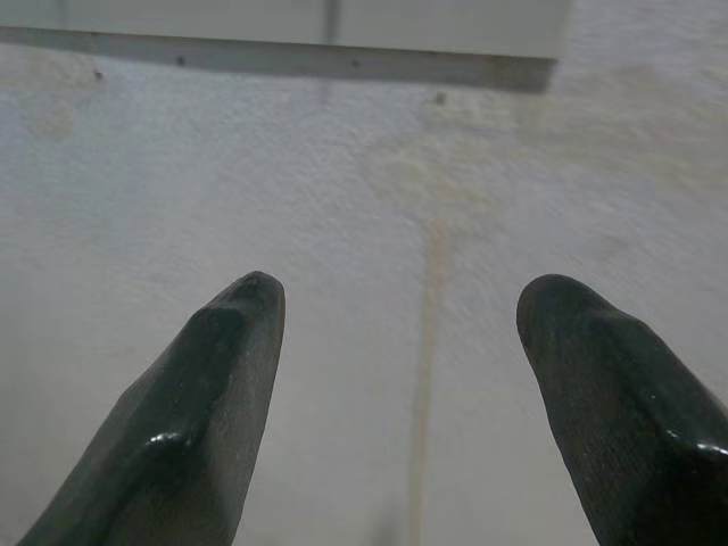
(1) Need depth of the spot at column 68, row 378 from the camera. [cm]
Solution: It's 33.5 cm away.
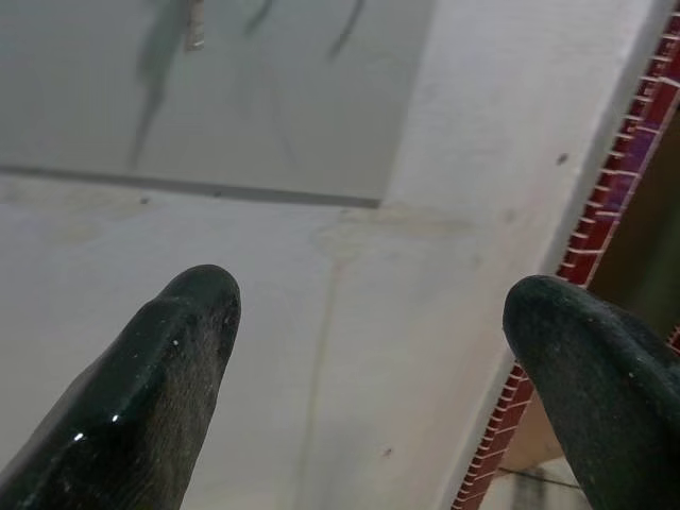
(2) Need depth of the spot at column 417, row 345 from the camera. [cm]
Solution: It's 52.5 cm away.
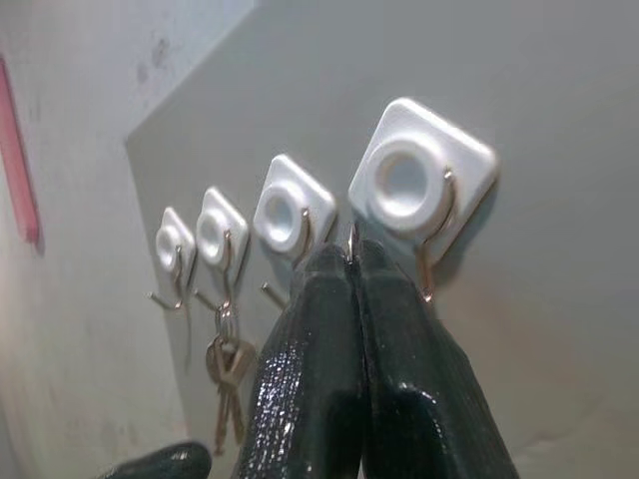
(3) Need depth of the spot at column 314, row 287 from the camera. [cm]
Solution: It's 7.4 cm away.
